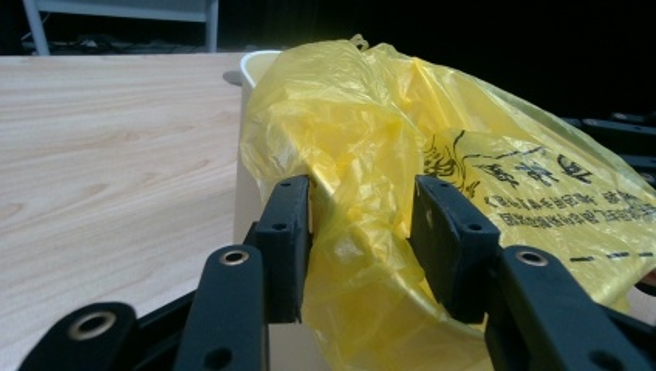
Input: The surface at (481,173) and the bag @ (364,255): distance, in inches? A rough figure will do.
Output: 4
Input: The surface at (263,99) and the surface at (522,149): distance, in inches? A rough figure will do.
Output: 5
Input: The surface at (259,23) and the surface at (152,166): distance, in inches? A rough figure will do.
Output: 85
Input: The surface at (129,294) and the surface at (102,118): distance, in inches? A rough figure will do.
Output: 8
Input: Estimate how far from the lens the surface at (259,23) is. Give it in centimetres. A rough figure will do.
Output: 217
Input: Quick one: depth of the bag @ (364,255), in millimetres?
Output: 93
